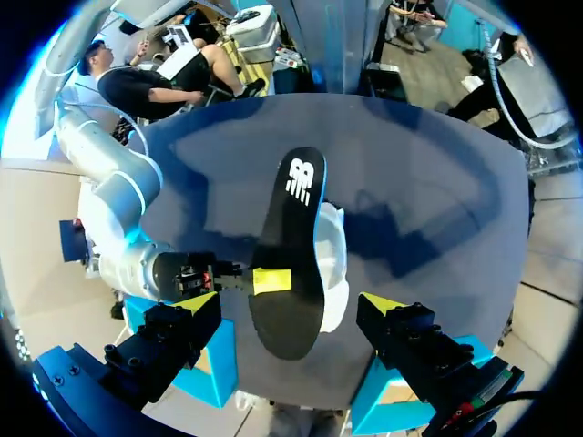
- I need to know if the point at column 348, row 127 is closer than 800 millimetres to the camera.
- Yes
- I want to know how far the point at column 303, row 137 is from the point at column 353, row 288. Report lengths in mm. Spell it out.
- Three hundred seventy-six millimetres
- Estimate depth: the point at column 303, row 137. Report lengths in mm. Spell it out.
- Four hundred thirty-five millimetres
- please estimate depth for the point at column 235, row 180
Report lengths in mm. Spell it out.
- Four hundred seventy-five millimetres
